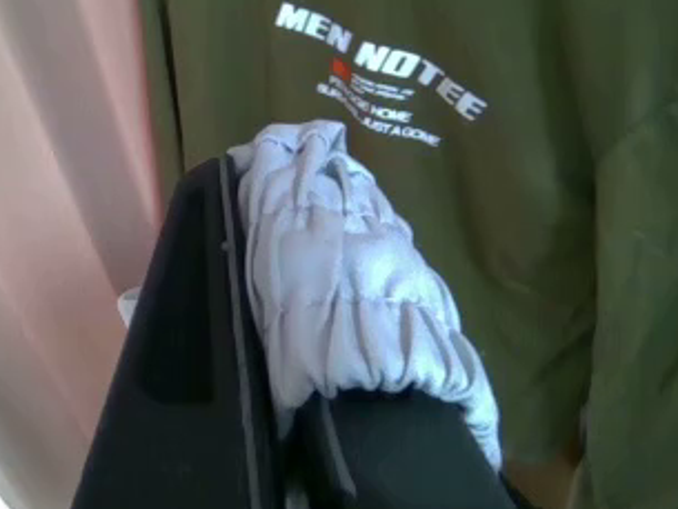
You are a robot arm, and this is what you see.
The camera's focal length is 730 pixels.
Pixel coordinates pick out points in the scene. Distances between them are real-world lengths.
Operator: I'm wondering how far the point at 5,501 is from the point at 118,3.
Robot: ~52.2 centimetres.
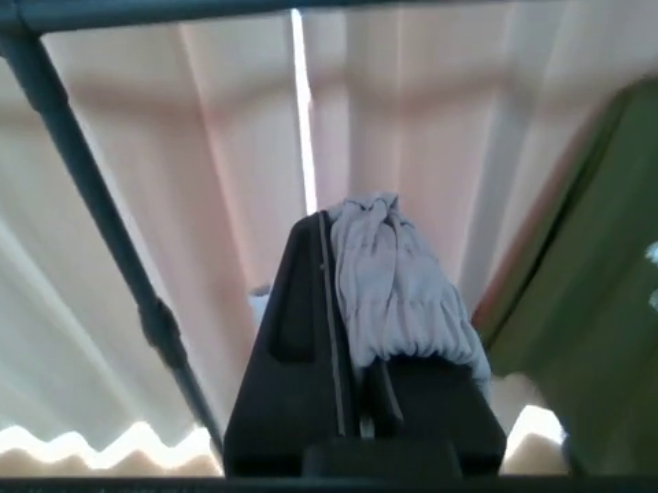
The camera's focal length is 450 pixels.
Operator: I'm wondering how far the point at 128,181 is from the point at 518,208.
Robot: ~50.0 centimetres.
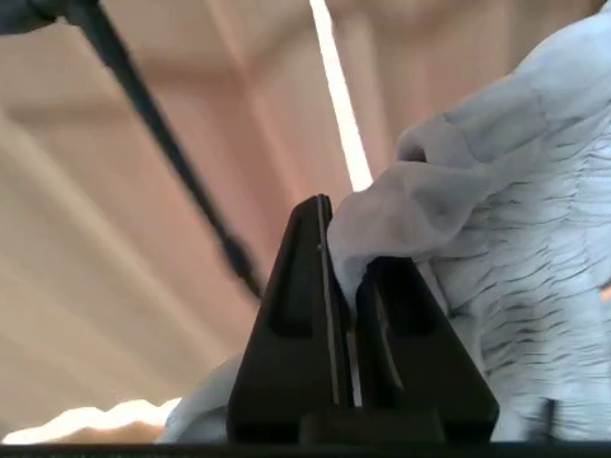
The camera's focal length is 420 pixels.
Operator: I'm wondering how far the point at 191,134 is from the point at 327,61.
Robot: ~19.1 centimetres.
